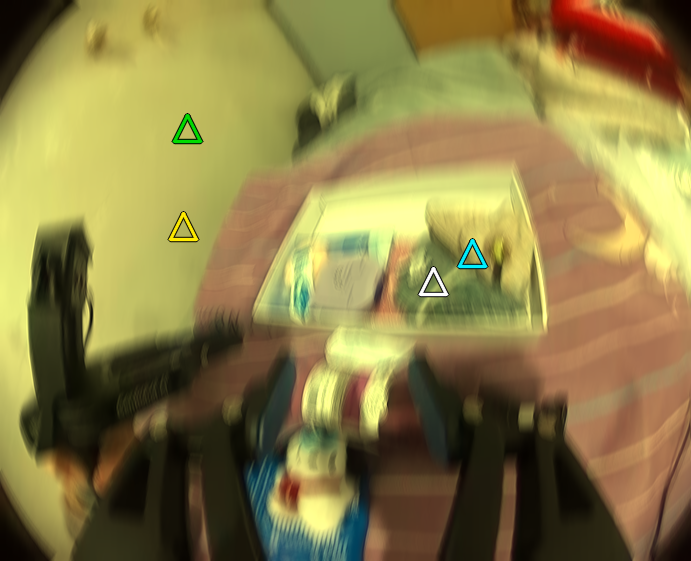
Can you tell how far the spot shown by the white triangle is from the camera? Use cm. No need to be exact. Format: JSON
{"answer_cm": 19}
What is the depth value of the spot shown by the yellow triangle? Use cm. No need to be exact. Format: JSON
{"answer_cm": 47}
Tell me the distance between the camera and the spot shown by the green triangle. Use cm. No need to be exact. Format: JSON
{"answer_cm": 44}
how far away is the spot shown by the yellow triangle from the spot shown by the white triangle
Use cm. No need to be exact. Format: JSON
{"answer_cm": 52}
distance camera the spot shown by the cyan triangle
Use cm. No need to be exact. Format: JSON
{"answer_cm": 20}
